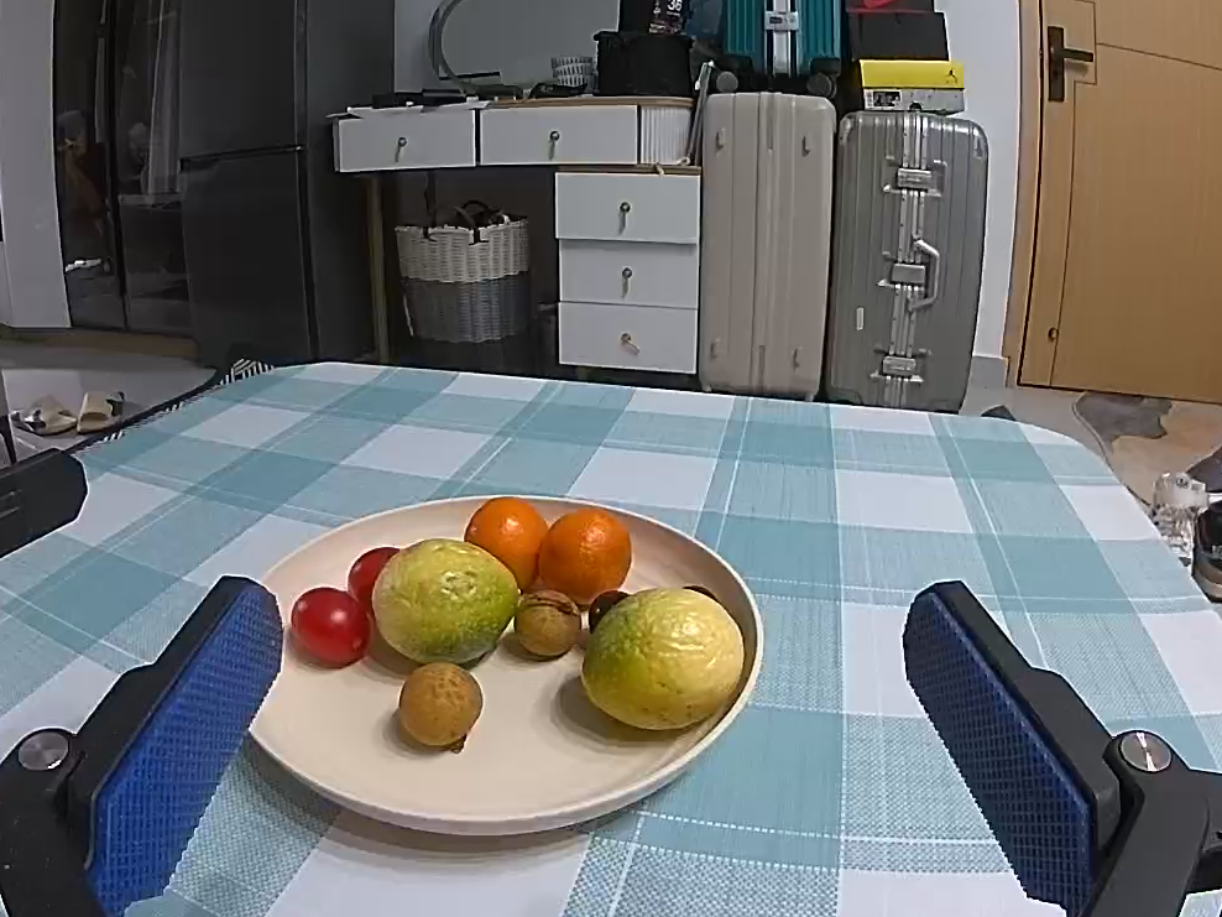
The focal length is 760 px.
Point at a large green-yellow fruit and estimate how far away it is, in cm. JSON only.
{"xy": [664, 660], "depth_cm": 22.6}
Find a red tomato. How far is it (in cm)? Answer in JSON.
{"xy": [327, 620], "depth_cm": 26.6}
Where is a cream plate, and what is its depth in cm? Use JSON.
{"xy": [547, 760], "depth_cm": 23.3}
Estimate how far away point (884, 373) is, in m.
1.69
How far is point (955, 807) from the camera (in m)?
0.21
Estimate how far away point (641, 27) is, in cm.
171.8
